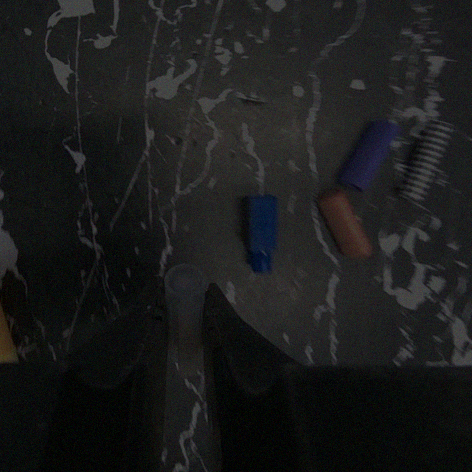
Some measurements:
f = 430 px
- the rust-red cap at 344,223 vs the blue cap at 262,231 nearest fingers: The blue cap.
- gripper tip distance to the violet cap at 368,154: 3.9 inches.
